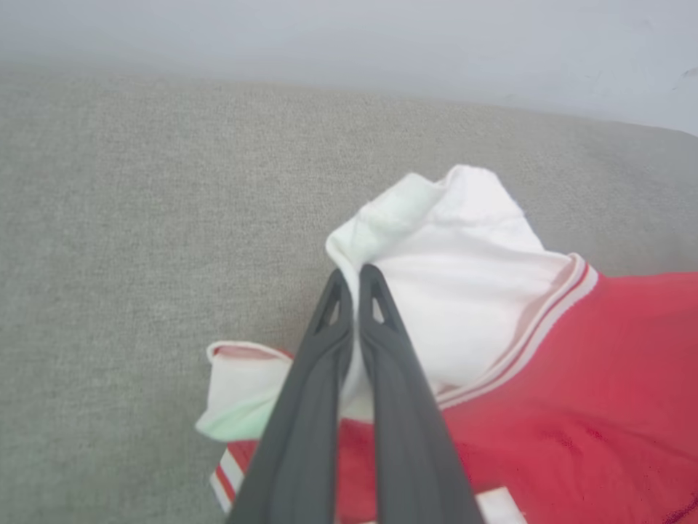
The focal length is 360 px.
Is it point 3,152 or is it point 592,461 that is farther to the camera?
point 3,152

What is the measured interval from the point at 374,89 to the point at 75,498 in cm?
54.3

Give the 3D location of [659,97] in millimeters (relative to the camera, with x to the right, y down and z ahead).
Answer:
(601, -318, 627)

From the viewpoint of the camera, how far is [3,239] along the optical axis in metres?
0.205

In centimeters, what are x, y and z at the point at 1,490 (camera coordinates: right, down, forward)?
(-14.8, 9.7, 15.5)

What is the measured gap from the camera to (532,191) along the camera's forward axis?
31.1 centimetres

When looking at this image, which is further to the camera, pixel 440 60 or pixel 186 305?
pixel 440 60

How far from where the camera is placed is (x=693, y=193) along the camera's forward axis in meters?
0.378

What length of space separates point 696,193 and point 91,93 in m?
0.620

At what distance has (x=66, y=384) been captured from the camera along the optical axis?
17.7cm

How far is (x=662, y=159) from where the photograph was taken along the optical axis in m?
0.402

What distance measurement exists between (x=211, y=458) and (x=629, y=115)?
0.873 metres

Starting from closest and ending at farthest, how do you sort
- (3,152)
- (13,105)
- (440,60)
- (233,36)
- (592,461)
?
(592,461) → (3,152) → (13,105) → (233,36) → (440,60)

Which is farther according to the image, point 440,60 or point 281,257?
point 440,60

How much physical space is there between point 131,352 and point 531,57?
2.052 ft

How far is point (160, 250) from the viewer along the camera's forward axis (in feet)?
0.717

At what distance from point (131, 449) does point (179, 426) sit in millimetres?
22

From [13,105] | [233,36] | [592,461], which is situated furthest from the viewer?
[233,36]

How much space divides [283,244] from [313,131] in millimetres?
118

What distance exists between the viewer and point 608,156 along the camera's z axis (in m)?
0.375

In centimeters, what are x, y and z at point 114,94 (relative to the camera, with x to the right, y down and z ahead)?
(-18.3, -13.1, 28.2)

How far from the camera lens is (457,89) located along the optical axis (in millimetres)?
549

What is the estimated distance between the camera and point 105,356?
0.186 m
